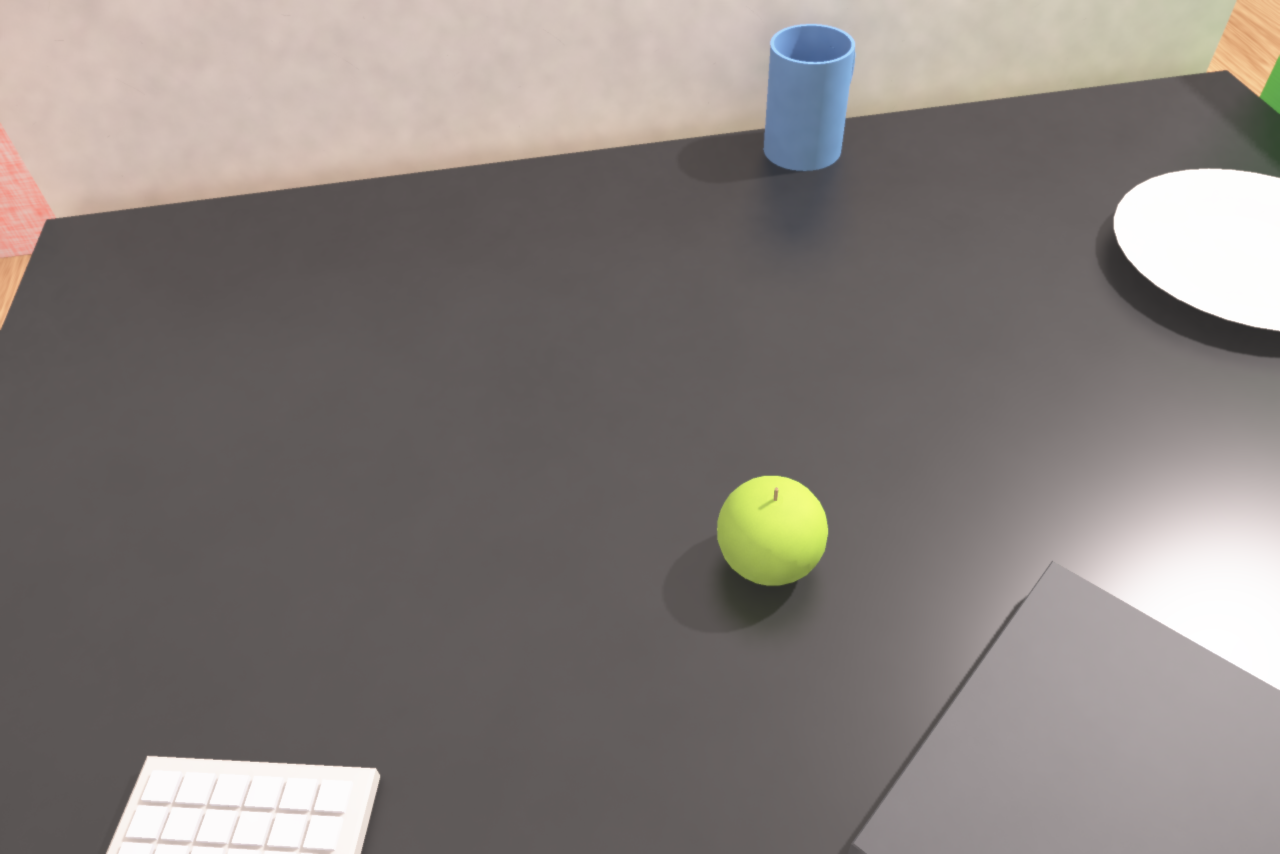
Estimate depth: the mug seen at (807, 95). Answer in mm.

855 millimetres

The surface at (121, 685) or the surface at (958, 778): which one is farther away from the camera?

The surface at (121, 685)

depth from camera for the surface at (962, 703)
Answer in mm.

520 millimetres

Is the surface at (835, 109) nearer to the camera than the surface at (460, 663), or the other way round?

The surface at (460, 663)

